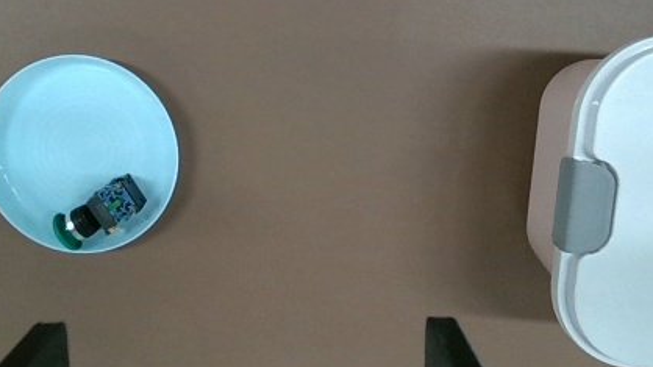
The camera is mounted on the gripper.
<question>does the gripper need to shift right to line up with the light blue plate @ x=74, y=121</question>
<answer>Nope</answer>
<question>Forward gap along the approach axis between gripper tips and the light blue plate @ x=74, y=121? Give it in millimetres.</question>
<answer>Roughly 402 millimetres.</answer>
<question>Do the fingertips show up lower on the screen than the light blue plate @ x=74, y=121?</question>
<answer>Yep.</answer>
